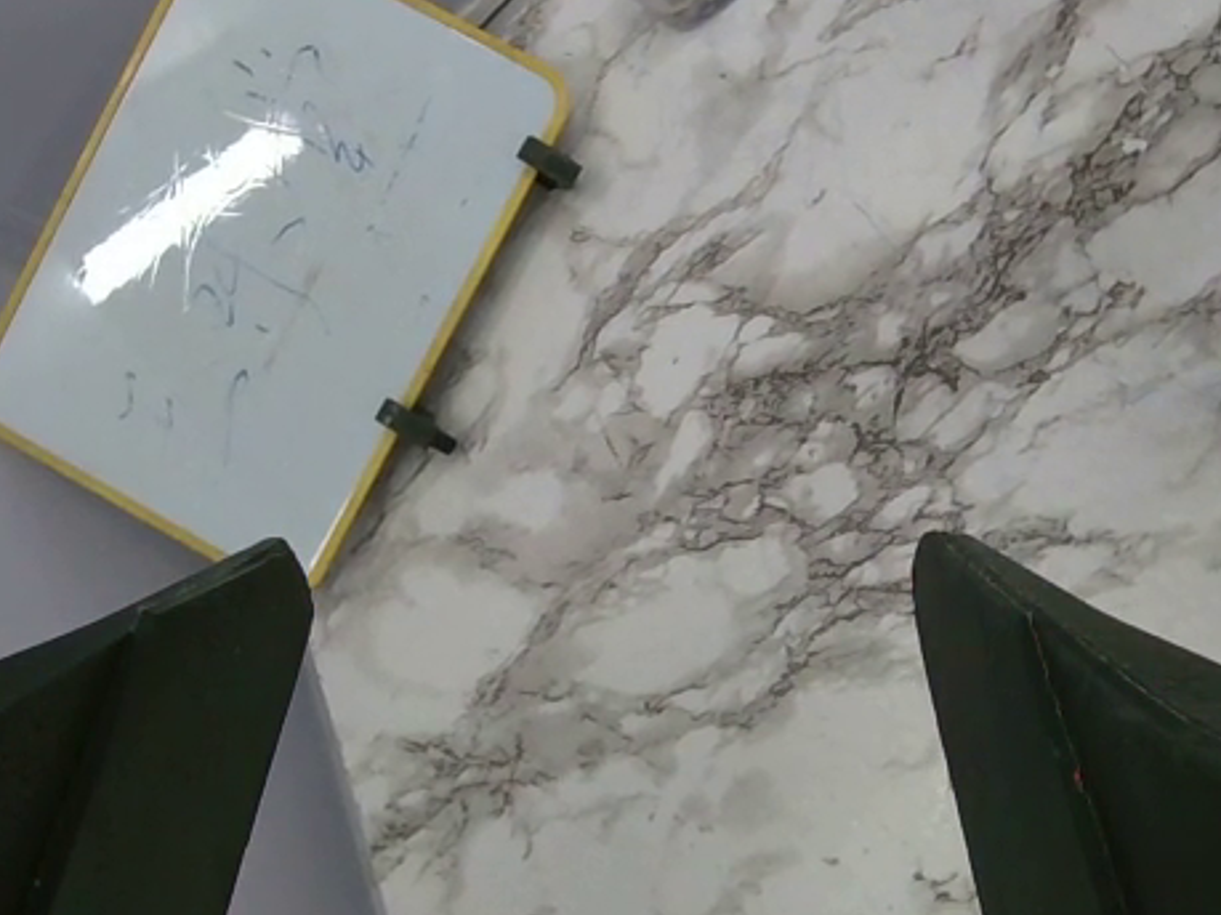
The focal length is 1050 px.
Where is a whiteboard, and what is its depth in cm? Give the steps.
Pixel: (296, 187)
Edges: (84, 155), (442, 344)
Span in the image = √((442 - 84)² + (344 - 155)²) = 405 px
Real span ≈ 21.0 cm
Distance from the camera = focal length × real span / span in the image = 1050 × 21.0 / 405 = 54.4 cm
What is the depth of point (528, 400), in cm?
51.7
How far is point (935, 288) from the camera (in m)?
0.415
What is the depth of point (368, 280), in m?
0.522
